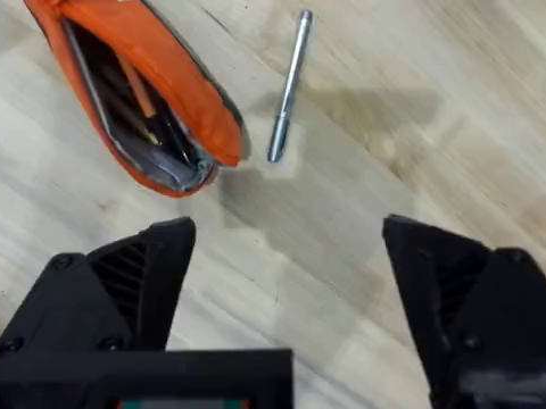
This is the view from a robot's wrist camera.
For this image, determine the depth of the surface at (x=265, y=248). (Unit: cm)
43.3 centimeters

Along the viewing direction, how far away is the surface at (x=232, y=181)? (Unit: cm)
41.5 centimeters

Find the depth of the surface at (x=299, y=125). (Unit: cm)
40.3 centimeters

Looking at this photo, what's the depth of the surface at (x=294, y=63)? (Unit: cm)
38.2 centimeters

What's the camera depth reading for the surface at (x=501, y=58)? (Unit: cm)
39.3 centimeters

